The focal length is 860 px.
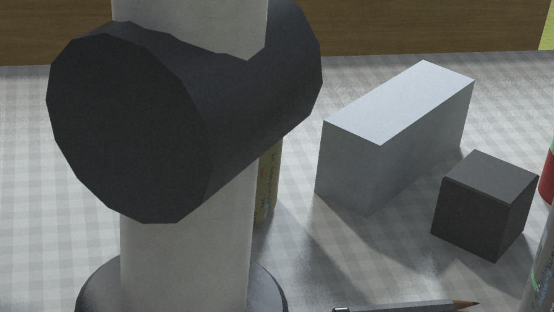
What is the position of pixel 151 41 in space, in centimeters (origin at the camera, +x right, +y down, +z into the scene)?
(-5.4, -4.9, 36.9)

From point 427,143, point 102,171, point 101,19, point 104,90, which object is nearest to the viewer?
point 104,90

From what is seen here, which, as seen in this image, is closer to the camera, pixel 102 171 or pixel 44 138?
pixel 102 171

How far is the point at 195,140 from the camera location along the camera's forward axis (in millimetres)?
372

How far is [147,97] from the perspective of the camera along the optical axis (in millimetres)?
375

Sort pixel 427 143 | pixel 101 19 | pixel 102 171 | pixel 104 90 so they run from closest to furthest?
1. pixel 104 90
2. pixel 102 171
3. pixel 427 143
4. pixel 101 19

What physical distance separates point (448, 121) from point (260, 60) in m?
0.34

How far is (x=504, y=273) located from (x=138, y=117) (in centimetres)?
33.4

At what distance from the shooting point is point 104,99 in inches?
15.34

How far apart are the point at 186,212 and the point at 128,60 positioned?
0.244ft

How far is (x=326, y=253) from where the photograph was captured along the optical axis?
61.3cm

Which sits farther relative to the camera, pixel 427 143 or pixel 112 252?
pixel 427 143

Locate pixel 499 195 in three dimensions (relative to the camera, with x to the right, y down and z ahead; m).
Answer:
(0.155, 0.027, 0.599)

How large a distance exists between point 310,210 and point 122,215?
230 mm

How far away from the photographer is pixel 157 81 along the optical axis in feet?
1.21

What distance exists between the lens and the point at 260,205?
61.8cm

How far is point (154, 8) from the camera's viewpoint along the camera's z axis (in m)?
0.37

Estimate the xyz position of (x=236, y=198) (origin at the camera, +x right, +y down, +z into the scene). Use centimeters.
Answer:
(-2.1, 2.2, 43.7)

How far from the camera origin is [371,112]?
657 mm

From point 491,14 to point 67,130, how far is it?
2.621ft

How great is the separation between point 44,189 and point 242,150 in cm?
30.2

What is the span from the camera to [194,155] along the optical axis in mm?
376

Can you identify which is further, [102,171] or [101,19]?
[101,19]
